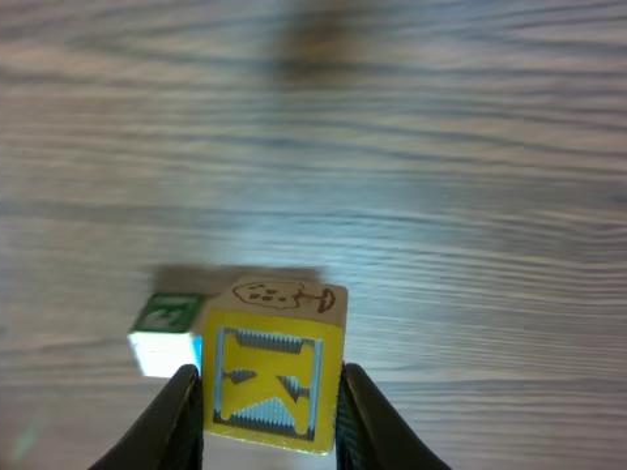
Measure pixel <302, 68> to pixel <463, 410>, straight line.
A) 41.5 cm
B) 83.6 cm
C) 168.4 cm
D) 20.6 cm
D
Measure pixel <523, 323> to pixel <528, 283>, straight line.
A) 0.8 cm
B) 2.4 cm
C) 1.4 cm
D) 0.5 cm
B
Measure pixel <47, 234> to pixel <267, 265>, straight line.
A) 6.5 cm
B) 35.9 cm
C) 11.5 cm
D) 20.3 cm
C
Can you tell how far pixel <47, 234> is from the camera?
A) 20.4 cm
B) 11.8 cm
A
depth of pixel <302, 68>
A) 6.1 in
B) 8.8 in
A
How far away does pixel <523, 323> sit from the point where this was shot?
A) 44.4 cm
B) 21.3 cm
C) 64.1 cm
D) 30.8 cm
B
